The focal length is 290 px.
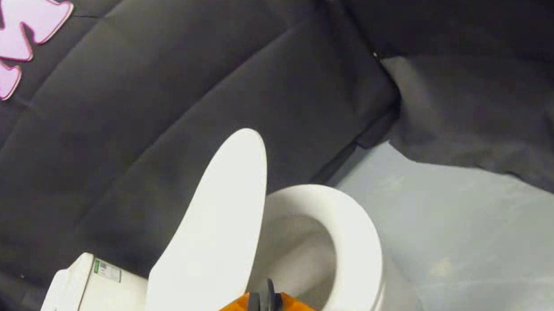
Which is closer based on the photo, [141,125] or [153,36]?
[153,36]

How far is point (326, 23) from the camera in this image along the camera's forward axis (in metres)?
0.79

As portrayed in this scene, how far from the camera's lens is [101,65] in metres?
0.64

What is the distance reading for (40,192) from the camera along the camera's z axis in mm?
699

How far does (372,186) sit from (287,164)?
31.0 cm

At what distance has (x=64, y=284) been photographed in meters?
0.43

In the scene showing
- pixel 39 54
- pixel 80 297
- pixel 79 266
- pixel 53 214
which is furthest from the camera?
pixel 53 214

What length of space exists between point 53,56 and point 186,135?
499 mm

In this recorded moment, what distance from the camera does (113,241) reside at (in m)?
0.87

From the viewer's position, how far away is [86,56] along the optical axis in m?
0.61

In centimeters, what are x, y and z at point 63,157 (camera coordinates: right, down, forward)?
(-64.4, -0.7, 69.5)

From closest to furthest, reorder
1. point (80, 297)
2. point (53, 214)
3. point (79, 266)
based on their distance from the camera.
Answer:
point (80, 297) → point (79, 266) → point (53, 214)

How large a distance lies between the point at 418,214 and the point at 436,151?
0.33 m

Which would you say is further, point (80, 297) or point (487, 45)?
point (487, 45)

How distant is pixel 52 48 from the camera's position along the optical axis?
55.4 centimetres

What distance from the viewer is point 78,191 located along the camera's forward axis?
0.75 m

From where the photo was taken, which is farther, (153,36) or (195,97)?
(195,97)

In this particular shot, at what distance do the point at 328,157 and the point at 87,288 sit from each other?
0.88 meters

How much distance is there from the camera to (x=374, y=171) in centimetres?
101.4

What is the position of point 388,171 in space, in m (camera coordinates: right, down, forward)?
(0.396, 0.061, 0.966)

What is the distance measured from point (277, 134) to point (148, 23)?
550mm

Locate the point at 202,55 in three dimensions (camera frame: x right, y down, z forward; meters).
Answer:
(-0.199, -0.318, 0.727)

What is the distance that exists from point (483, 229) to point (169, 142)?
91.0cm
